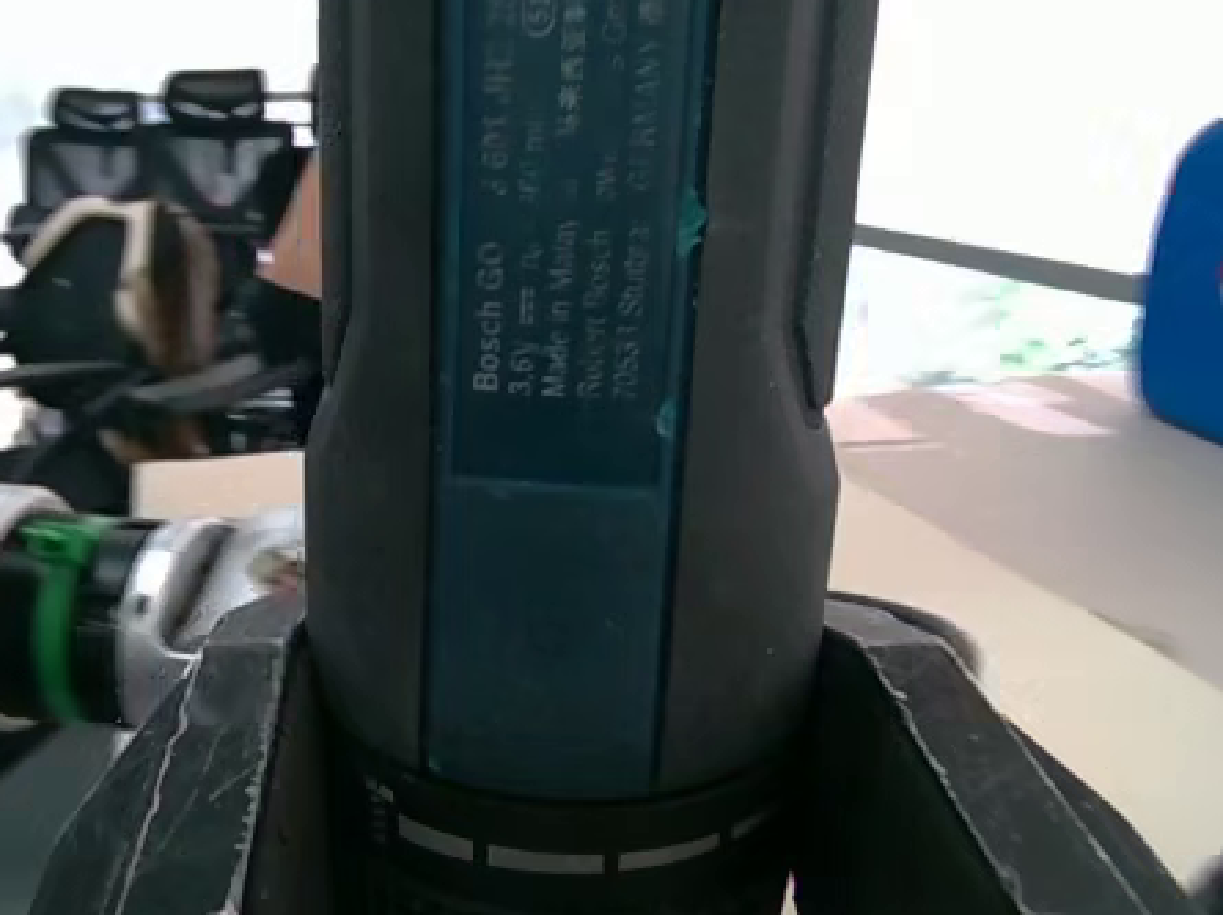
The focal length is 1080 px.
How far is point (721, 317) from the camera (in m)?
0.063
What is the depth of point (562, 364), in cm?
6.4
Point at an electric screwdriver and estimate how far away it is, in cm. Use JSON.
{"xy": [597, 48], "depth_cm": 6.0}
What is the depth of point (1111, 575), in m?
0.489
